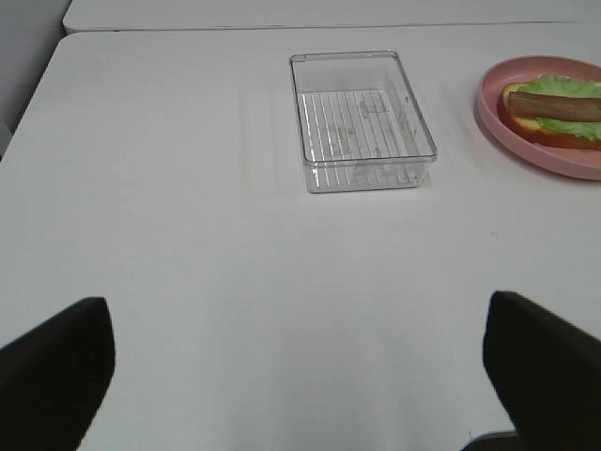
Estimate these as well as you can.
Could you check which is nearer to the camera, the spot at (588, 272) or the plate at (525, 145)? The spot at (588, 272).
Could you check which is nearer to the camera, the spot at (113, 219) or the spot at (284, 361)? The spot at (284, 361).
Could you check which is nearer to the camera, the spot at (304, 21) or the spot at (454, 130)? The spot at (454, 130).
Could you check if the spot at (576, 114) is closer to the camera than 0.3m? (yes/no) No.
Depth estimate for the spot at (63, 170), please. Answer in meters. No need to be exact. 0.50m.
